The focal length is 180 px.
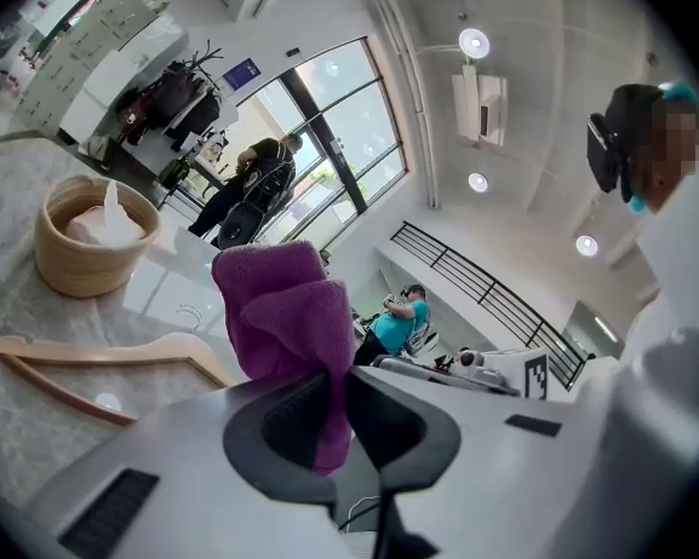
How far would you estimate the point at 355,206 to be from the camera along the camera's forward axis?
456.6cm

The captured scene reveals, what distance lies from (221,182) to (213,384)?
240.0 cm

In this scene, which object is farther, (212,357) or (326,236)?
(326,236)

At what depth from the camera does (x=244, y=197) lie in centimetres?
123.6

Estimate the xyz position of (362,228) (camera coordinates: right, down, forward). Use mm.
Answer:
(368, -1387, 4839)

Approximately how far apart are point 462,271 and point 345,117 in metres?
4.57

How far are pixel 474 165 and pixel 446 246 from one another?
2529 mm

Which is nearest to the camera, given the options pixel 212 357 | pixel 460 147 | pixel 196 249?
pixel 212 357

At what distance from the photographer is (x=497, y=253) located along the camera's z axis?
430.5cm

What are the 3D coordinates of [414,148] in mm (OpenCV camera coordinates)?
(1779, -3448, 4131)

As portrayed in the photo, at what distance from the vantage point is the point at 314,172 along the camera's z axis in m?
3.41

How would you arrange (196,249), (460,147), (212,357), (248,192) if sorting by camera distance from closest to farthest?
(212,357), (196,249), (248,192), (460,147)

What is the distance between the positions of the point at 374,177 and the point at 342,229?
1659mm

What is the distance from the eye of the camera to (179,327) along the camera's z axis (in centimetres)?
22.5

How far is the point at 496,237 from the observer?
14.593 feet

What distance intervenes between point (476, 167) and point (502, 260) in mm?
2701

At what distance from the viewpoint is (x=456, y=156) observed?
14.685ft

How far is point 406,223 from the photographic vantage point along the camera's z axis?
5.69 m

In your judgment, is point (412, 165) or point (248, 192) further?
point (412, 165)

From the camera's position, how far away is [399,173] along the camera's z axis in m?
4.91

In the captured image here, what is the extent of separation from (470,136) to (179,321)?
17.420 ft

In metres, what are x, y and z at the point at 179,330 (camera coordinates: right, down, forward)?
(-0.271, 0.085, 0.220)
